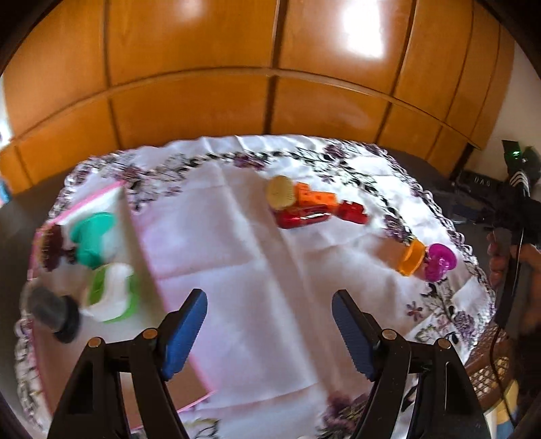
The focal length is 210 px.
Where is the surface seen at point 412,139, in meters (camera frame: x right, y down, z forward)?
(0.564, -0.381, 0.609)

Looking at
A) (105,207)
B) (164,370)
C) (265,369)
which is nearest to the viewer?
(164,370)

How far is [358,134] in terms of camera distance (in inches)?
21.99

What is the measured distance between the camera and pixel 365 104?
475 millimetres

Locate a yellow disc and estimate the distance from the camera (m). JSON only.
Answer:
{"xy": [280, 192], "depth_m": 0.279}

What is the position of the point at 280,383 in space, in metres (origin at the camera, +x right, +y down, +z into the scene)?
(0.010, 0.127, 0.147)

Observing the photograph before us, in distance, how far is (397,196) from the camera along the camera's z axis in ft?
1.206

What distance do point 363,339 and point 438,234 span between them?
385mm

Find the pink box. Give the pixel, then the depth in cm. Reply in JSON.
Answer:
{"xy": [125, 237], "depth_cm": 21.8}

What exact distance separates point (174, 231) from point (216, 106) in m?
0.340

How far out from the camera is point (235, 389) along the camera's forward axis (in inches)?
5.48

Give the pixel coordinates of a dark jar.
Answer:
(54, 312)

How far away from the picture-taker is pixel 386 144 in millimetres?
608

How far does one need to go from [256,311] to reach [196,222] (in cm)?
13.5

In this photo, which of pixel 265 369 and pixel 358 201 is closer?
pixel 265 369

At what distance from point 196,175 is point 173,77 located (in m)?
0.257

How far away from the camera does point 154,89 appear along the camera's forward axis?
0.318 metres

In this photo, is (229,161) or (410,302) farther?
(229,161)

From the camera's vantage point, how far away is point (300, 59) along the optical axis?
35.1 cm

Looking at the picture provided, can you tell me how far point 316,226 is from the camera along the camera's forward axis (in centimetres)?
28.0
